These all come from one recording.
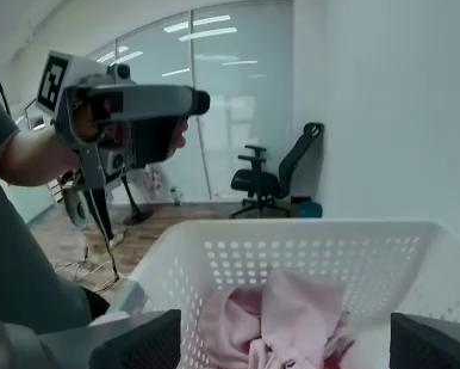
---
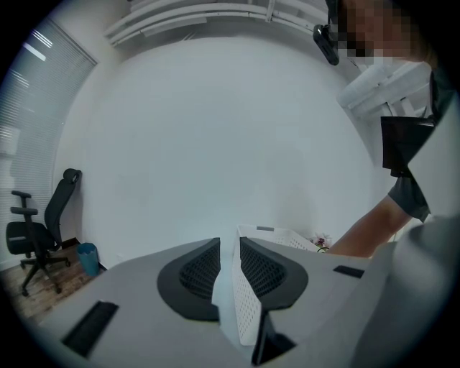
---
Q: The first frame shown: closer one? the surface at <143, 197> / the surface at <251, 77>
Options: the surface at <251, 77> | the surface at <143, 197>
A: the surface at <251, 77>
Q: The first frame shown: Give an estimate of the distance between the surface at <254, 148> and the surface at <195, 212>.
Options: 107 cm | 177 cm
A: 107 cm
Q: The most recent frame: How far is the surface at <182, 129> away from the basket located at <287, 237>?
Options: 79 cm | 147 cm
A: 79 cm
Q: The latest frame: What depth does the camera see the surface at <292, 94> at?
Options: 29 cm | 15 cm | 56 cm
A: 56 cm
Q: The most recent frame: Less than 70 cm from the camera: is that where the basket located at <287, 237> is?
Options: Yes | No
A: Yes
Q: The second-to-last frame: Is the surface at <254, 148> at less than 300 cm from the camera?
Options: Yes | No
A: Yes
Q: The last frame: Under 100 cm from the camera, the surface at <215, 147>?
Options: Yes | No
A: Yes
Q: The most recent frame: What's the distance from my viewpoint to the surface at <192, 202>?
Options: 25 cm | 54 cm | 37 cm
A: 54 cm
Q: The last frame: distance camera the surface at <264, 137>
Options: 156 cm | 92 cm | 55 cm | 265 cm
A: 55 cm
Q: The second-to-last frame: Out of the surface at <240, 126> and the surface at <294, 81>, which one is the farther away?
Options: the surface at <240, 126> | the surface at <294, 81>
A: the surface at <240, 126>
